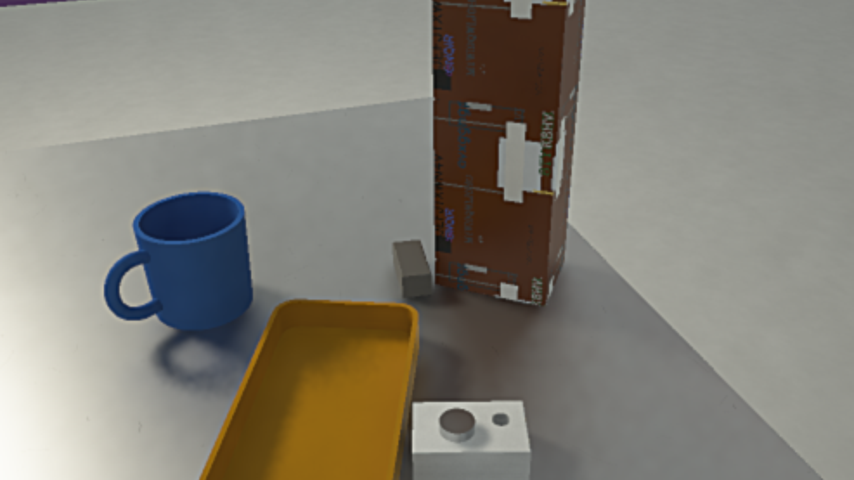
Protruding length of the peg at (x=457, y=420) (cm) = 0.6 centimeters
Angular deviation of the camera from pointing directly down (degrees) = 60 deg
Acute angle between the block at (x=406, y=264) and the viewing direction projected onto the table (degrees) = 10 deg
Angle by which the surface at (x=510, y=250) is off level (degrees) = 90 deg
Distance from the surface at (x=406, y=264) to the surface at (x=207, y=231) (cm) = 15.5 centimeters
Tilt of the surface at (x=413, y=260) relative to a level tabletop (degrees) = 0 deg
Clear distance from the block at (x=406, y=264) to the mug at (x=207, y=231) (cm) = 11.1 centimeters
